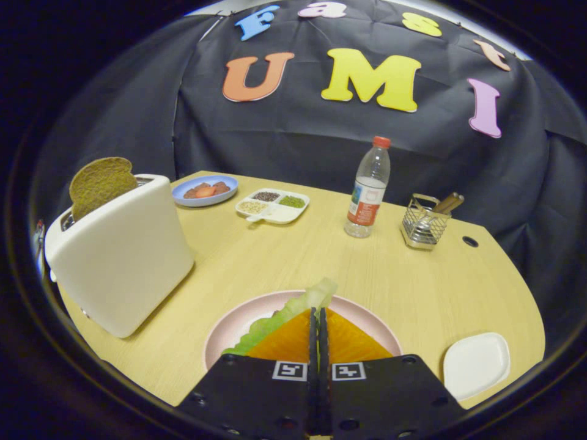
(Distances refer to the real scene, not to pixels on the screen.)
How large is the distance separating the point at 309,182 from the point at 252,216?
37.0cm

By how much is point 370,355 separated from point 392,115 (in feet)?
2.44

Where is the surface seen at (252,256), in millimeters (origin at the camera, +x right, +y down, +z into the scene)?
(-75, 74, 339)

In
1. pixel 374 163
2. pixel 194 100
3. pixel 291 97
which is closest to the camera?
pixel 374 163

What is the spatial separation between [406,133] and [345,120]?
227 mm

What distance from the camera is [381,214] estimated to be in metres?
0.49

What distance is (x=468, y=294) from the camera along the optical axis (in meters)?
0.21

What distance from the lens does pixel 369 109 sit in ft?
1.80

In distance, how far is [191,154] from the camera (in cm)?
85.2

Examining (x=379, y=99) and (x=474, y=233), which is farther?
(x=379, y=99)

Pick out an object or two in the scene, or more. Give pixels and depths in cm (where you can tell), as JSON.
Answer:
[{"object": "wire utensil basket", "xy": [421, 223]}, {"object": "round pink plate", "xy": [223, 343], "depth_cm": 16.3}, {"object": "small white square tray", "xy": [476, 365]}, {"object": "white plastic toaster", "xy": [126, 256]}, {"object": "pale green leafy greens", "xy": [287, 315]}, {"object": "red cap", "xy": [381, 143], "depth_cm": 29.1}]

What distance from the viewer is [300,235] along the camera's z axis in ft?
1.33

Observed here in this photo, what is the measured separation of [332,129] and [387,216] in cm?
40.6

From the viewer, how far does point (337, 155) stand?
663 mm

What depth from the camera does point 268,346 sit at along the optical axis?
84 millimetres

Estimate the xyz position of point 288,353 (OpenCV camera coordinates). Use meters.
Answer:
(-0.006, 0.077, 0.077)

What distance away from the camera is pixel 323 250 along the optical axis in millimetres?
360

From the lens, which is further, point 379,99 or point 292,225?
point 379,99
